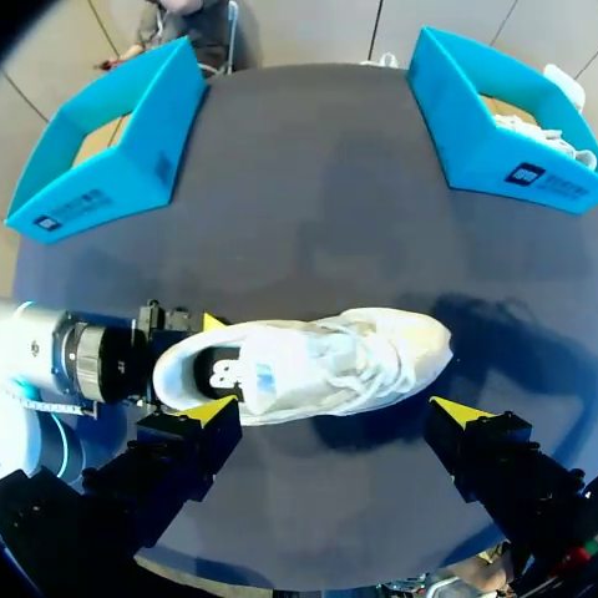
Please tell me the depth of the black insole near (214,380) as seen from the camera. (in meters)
0.239 meters or so.
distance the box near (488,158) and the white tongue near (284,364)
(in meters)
They're about 0.335 meters apart.
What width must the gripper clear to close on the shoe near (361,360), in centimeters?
Around 7.5 centimeters, I'd say.
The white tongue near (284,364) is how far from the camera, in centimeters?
I'd estimate 19.4 centimeters.
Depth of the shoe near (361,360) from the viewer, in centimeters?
Approximately 20.8 centimeters.
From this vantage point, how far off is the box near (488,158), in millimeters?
I'd estimate 252 millimeters.
